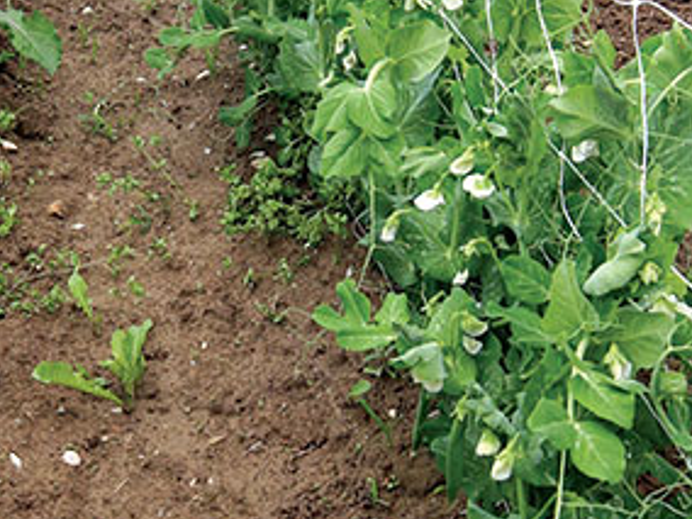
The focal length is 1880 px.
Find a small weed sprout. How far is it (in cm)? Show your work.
Location: (115, 364)
Endpoints: (32, 378), (144, 356)
Size in the image = √((144 − 32)² + (378 − 356)²) = 114 px
Physical size ≈ 8.5 cm
Depth = focal length × physical size / size in the image = 1880 × 8.5 / 114 = 140.2 cm
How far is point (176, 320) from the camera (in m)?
1.50
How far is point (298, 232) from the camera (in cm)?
152.6
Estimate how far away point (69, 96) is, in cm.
177.6
